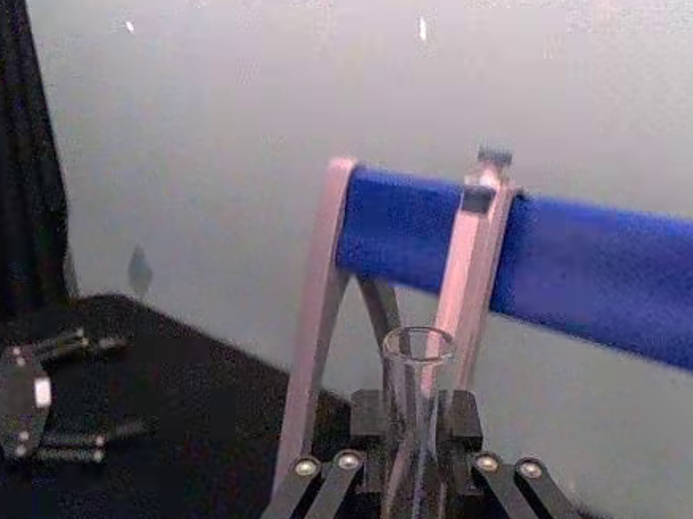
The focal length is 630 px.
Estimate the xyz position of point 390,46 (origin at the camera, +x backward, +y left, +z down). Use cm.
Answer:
(-50.1, -3.6, -17.5)

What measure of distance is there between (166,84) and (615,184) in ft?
1.746

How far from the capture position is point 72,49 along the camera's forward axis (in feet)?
2.815

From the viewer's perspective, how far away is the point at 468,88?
1.518ft

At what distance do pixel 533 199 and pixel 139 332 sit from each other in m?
0.610

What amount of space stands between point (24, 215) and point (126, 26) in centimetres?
38.0

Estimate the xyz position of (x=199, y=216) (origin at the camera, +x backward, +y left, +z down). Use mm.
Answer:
(-756, 174, -52)

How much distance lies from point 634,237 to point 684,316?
4.3cm

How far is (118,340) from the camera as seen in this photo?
0.462 meters

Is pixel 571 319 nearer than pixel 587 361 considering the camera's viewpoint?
Yes

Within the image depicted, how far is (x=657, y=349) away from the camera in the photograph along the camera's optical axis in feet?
0.958

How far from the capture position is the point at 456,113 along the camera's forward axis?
47.6cm

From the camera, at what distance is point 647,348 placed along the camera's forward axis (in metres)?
0.295

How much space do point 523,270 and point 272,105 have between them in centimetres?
36.4

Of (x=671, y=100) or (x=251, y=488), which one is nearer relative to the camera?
(x=671, y=100)

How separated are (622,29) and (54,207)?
874mm

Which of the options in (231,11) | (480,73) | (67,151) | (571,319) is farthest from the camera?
(67,151)

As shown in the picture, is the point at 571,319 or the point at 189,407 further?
the point at 189,407

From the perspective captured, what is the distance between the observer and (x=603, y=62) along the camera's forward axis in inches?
15.31

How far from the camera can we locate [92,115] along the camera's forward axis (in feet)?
2.839

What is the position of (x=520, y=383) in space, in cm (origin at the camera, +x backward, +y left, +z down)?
(-50.3, -14.0, 9.9)

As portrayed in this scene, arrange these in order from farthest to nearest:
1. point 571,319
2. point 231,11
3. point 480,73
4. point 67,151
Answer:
1. point 67,151
2. point 231,11
3. point 480,73
4. point 571,319

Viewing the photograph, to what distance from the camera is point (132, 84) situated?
0.778 metres
